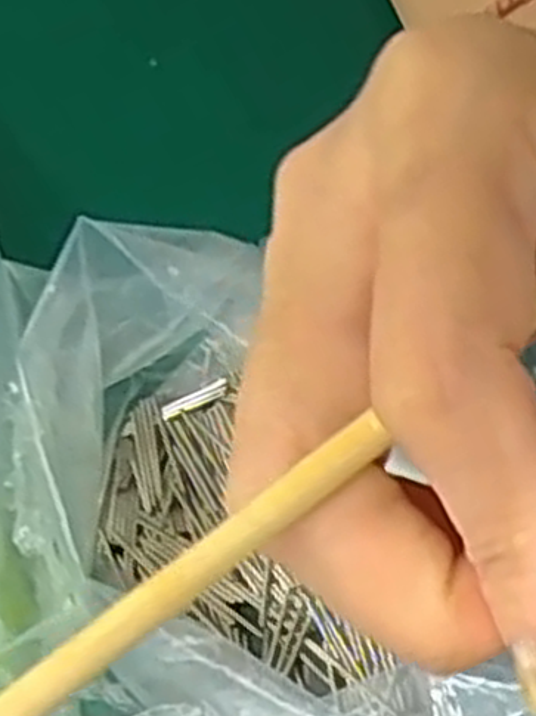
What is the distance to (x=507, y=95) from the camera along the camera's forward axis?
0.136m

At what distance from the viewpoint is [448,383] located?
0.120 m

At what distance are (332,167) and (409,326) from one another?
0.036 metres

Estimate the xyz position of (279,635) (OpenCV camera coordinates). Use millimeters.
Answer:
(2, 55, 217)

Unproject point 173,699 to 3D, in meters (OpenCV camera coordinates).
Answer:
(-0.015, 0.055, 0.177)

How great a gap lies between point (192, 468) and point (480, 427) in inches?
4.86

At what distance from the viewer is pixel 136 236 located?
20.5 centimetres

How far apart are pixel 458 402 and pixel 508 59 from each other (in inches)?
1.84

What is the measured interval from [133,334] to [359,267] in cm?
9.5

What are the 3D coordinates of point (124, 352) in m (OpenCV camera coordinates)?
(-0.029, -0.001, 0.232)

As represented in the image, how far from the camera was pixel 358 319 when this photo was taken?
0.471 ft

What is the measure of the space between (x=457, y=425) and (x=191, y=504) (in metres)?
0.119

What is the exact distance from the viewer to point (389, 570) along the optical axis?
0.132m

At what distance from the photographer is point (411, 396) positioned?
0.399ft

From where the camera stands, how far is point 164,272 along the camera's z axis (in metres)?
0.203

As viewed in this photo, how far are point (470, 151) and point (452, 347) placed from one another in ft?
0.086

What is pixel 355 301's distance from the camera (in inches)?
5.68

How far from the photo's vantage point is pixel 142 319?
0.231m
